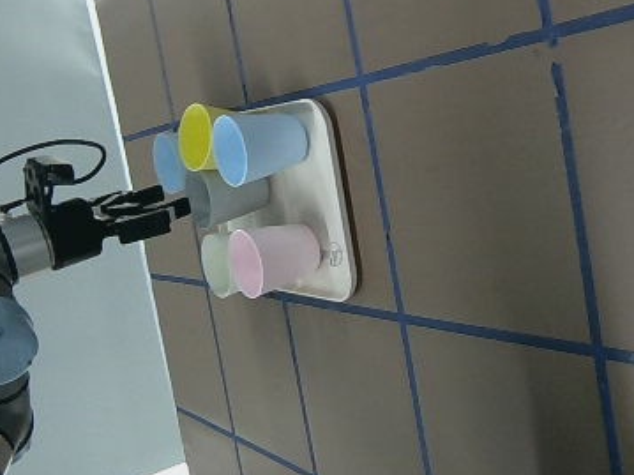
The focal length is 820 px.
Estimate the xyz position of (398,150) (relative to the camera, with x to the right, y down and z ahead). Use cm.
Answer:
(7.6, -8.1, 76.5)

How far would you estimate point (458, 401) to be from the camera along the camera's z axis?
2.544 feet

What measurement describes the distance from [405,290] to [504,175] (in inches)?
7.61

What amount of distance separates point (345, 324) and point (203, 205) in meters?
0.228

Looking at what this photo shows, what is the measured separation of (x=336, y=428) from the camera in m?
0.989

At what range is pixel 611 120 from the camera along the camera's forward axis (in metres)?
0.556

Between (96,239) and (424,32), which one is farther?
(96,239)

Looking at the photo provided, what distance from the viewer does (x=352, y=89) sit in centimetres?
80.6

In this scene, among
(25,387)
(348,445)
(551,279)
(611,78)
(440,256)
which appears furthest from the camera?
(348,445)

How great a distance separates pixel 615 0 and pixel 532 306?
0.249 m

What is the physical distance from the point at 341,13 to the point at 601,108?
31.5cm

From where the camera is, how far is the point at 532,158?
2.051 feet

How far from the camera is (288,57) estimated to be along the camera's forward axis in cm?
89.2

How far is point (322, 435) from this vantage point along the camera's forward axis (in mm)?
1023

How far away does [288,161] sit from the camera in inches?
35.00

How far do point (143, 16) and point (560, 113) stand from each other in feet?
2.595

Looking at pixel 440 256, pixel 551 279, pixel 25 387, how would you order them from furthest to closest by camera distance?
pixel 25 387, pixel 440 256, pixel 551 279

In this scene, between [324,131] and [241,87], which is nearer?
[324,131]

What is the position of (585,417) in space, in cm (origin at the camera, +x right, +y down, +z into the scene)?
(20.8, 13.9, 64.1)

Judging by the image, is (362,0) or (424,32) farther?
(362,0)

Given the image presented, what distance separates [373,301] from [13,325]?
1.175ft

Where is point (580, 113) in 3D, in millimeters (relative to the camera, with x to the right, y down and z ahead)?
(187, -88, 578)

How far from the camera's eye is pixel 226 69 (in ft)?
3.351
